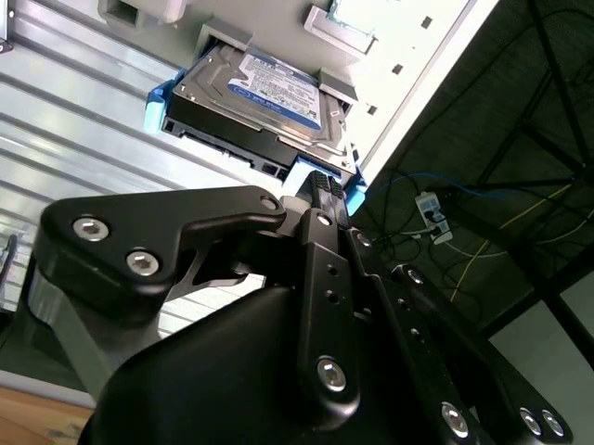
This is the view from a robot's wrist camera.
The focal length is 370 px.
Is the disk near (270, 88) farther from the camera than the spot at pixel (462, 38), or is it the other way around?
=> the spot at pixel (462, 38)
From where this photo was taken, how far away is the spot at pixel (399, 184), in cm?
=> 129.1 centimeters
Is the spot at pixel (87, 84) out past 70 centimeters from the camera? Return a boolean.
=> false
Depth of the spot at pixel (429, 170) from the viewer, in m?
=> 1.255 meters
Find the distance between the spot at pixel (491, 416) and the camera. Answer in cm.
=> 8.5 centimeters
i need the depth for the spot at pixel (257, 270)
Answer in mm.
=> 111 millimeters
